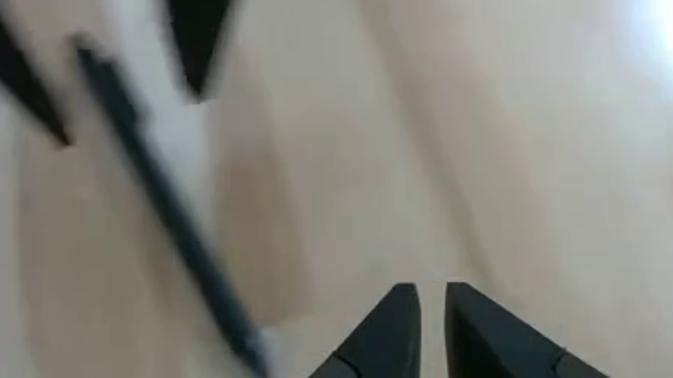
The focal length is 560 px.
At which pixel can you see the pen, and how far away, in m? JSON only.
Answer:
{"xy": [170, 212], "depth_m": 0.187}

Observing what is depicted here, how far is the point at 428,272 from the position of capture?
182 millimetres

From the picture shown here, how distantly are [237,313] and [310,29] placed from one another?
0.11 meters

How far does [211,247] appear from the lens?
0.605 ft

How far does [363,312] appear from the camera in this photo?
0.18 metres

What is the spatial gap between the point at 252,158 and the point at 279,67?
4.0 cm

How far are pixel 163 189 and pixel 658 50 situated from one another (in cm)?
20.3

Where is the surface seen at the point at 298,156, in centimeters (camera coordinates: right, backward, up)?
(-1.3, -19.9, 1.1)

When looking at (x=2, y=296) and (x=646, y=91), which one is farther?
(x=646, y=91)

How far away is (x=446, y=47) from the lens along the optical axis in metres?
0.22

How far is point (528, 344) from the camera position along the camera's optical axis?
74 millimetres

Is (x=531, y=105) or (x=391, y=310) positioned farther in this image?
(x=531, y=105)

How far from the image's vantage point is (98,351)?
17.0cm

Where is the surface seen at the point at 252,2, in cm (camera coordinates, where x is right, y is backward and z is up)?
(-3.3, -22.8, 7.4)

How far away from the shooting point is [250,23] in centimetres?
22.4

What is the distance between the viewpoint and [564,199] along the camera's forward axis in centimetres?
19.4

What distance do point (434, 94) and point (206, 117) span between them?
0.276ft

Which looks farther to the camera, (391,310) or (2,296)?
(2,296)
